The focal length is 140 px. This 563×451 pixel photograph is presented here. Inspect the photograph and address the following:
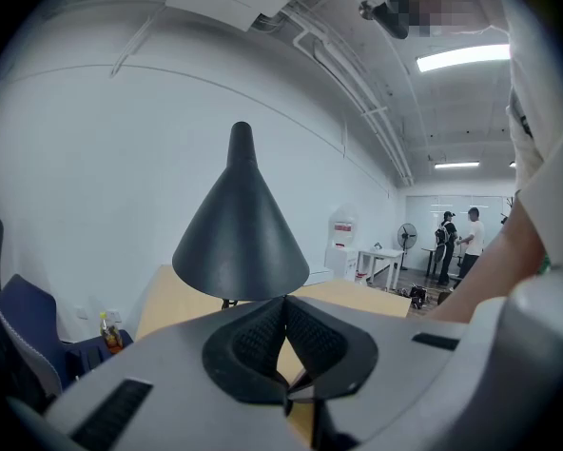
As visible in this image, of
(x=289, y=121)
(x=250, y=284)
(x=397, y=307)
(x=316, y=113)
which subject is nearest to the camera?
(x=250, y=284)

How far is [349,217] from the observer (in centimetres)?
158.0

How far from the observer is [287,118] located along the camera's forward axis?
124.1 centimetres

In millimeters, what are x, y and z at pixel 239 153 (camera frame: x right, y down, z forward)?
(-58, -99, 180)

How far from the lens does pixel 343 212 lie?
5.288ft

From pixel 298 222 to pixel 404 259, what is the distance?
4860mm

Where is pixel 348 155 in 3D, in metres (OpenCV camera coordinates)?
(1.036, -1.077, 1.962)

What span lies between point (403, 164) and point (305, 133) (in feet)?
10.344

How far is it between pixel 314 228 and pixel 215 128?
1.317 meters

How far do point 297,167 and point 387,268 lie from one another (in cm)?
431.9

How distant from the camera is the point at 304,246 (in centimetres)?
148.6

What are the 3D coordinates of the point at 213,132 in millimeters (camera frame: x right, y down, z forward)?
(-490, -667, 865)

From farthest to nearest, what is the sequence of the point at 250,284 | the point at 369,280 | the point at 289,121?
the point at 369,280 → the point at 289,121 → the point at 250,284

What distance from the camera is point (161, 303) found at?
1.288ft

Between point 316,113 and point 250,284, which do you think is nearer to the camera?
point 250,284

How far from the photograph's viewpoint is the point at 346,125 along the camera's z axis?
1905 mm

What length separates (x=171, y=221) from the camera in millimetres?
769

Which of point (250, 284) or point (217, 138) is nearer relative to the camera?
point (250, 284)

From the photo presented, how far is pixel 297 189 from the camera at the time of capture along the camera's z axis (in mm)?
1369

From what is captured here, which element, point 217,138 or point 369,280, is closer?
point 217,138

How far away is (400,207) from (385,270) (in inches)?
92.07

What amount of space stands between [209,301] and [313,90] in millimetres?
2404

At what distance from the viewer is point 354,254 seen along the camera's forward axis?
63.52 inches
